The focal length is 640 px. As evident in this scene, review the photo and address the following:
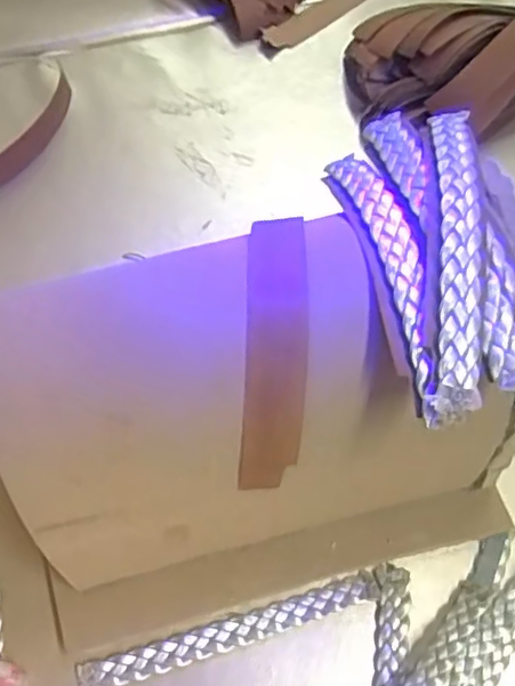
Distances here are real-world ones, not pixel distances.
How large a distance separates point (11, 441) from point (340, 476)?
0.12 meters

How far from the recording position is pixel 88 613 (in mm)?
262

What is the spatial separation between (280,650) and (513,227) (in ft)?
0.63

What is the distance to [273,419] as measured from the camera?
22.2 centimetres

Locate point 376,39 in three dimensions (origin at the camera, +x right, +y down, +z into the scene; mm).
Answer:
(64, -162, 399)

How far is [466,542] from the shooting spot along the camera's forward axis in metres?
0.29

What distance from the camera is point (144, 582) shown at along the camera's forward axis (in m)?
0.27

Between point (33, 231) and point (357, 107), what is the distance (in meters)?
0.20

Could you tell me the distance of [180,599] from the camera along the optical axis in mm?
267

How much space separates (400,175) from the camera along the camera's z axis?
250mm

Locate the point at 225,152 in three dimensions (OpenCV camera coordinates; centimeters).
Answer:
(-2.1, -10.5, 39.9)

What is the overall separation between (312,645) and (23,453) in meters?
0.15

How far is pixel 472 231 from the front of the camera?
219 millimetres

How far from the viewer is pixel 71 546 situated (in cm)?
23.1

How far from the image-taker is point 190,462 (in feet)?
0.73

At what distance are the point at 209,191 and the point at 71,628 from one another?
248mm

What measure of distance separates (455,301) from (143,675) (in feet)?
0.64

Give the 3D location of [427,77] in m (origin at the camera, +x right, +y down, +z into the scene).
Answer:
(0.089, -0.137, 0.382)
